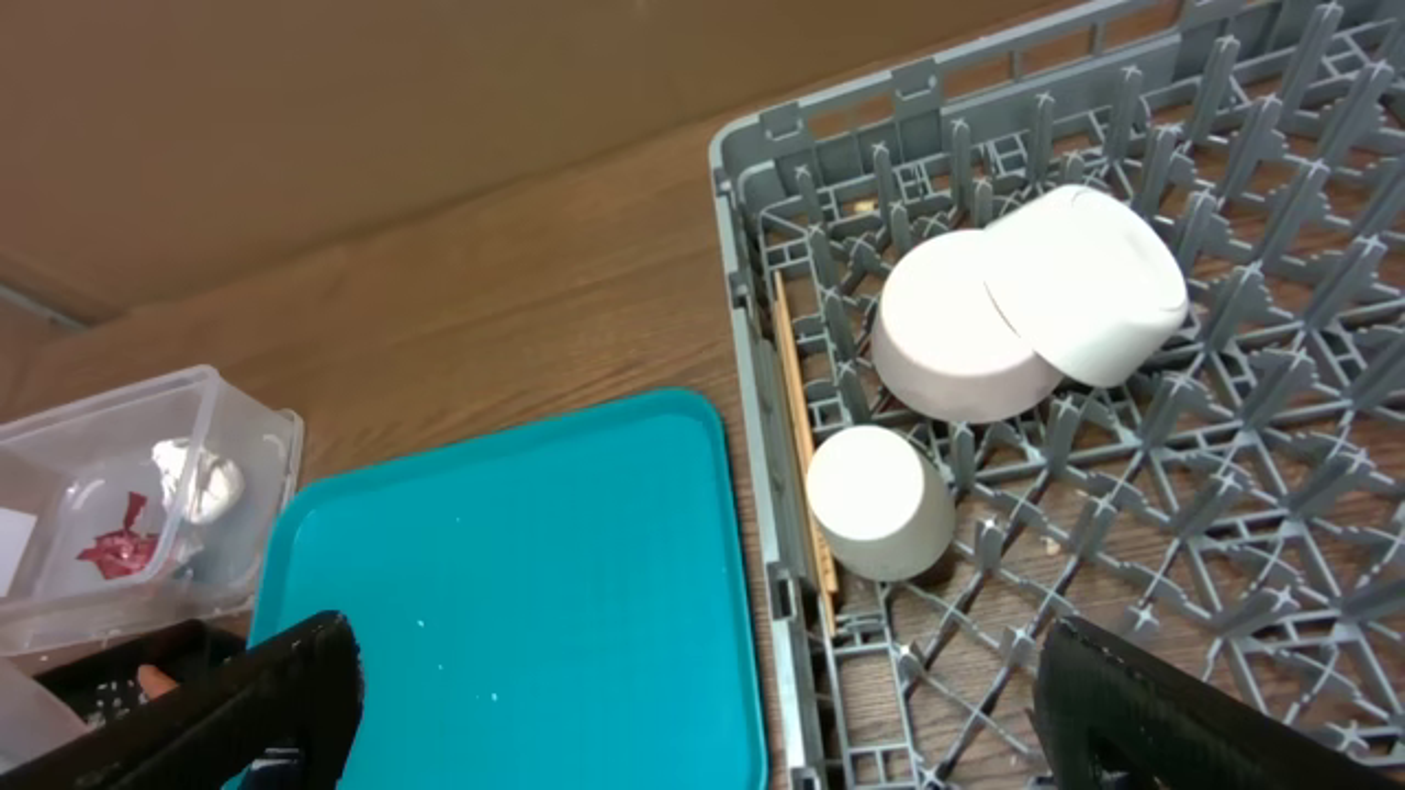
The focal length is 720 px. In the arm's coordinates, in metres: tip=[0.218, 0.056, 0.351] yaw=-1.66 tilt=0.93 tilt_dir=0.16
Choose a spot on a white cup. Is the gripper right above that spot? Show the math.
White cup: at (881, 503)
Going straight down, the gripper lands at: (897, 724)
Gap right in the image ≈ 0.011 m, ignoring height (the point only appears left of the landing spot because of the viewpoint)
Gap up in the image ≈ 0.091 m
Image right, in the arm's axes = (cos(yaw), sin(yaw)) = (cos(-1.66), sin(-1.66)) = (-0.089, -0.996)
Image up, in the arm's axes = (-sin(yaw), cos(yaw)) = (0.996, -0.089)
Move = gap right * image right + gap up * image up = 0.011 * (-0.089, -0.996) + 0.091 * (0.996, -0.089) = (0.090, -0.019) m
New position = tip + move = (0.218, 0.056) + (0.090, -0.019) = (0.308, 0.037) m
Distance to move = sqrt(0.090^2 + (-0.019)^2) = 0.092 m
Lined up (within 0.02 m)? 0.092 >= 0.02, so no
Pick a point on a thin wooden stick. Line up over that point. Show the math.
Thin wooden stick: at (791, 367)
Going straight down, the gripper lands at: (897, 724)
Gap right in the image ≈ -0.046 m
Gap up in the image ≈ 0.228 m
Image right, in the arm's axes = (cos(yaw), sin(yaw)) = (cos(-1.66), sin(-1.66)) = (-0.089, -0.996)
Image up, in the arm's axes = (-sin(yaw), cos(yaw)) = (0.996, -0.089)
Move = gap right * image right + gap up * image up = -0.046 * (-0.089, -0.996) + 0.228 * (0.996, -0.089) = (0.231, 0.026) m
New position = tip + move = (0.218, 0.056) + (0.231, 0.026) = (0.449, 0.082) m
Distance to move = sqrt(0.231^2 + 0.026^2) = 0.232 m
Lined up before the move (within 0.02 m)? 0.232 >= 0.02, so no
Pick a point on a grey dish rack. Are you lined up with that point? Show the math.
Grey dish rack: at (1318, 547)
Going straight down, the gripper lands at: (897, 724)
Gap right in the image ≈ 0.221 m
Gap up in the image ≈ 0.082 m
Image right, in the arm's axes = (cos(yaw), sin(yaw)) = (cos(-1.66), sin(-1.66)) = (-0.089, -0.996)
Image up, in the arm's axes = (-sin(yaw), cos(yaw)) = (0.996, -0.089)
Move = gap right * image right + gap up * image up = 0.221 * (-0.089, -0.996) + 0.082 * (0.996, -0.089) = (0.062, -0.227) m
New position = tip + move = (0.218, 0.056) + (0.062, -0.227) = (0.280, -0.171) m
Distance to move = sqrt(0.062^2 + (-0.227)^2) = 0.235 m
Lined up (within 0.02 m)? 0.235 >= 0.02, so no
